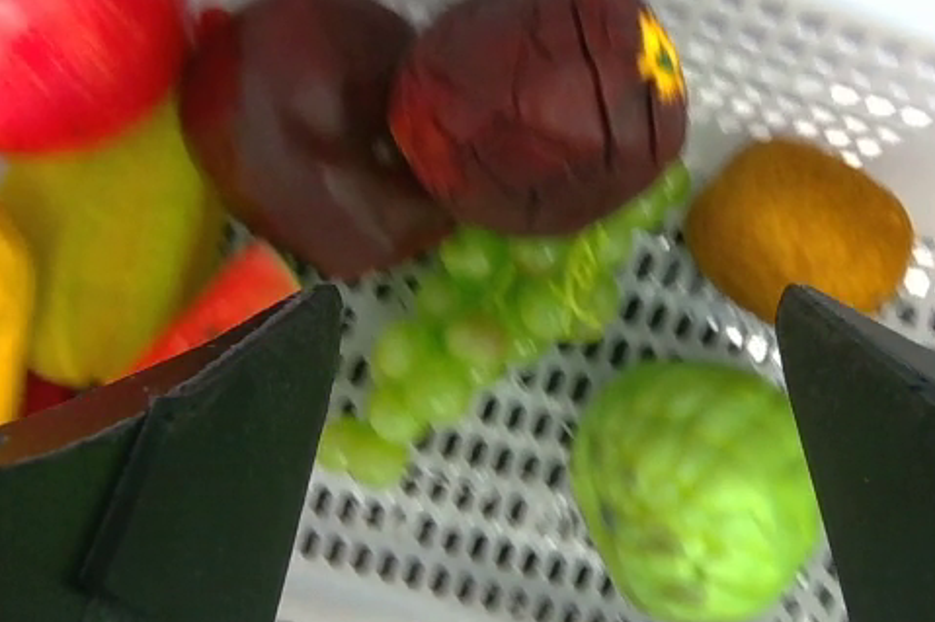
Q1. If a tracker's offset is estimated x minus true x (rightward positive), and it put the estimate on the long yellow fruit seen at 121,219 when the truth was the bumpy green fruit seen at 690,480, is the offset negative or positive?
A1. Negative.

Q2. Which direction, right or left, in the camera's frame, would you tell someone to slide the long yellow fruit seen at 121,219 so it sits level with the gripper side to side?
A2. Right.

Q3. From the viewpoint of someone facing the lens, which side is the red slice seen at 256,277 on when compared to the bumpy green fruit seen at 690,480, left or right?
A3. Right.

